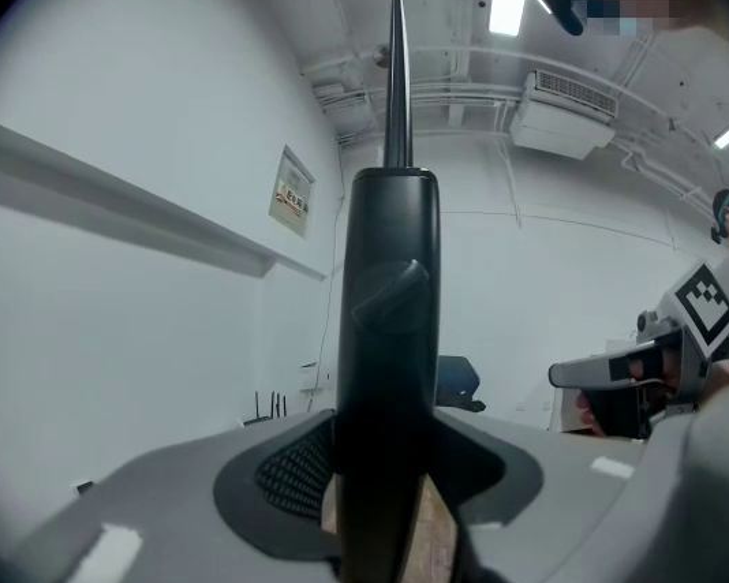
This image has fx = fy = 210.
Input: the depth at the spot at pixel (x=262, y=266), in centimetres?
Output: 132
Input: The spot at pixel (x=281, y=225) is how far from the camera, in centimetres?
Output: 130
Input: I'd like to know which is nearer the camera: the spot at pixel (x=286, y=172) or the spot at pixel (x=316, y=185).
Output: spot at pixel (x=286, y=172)
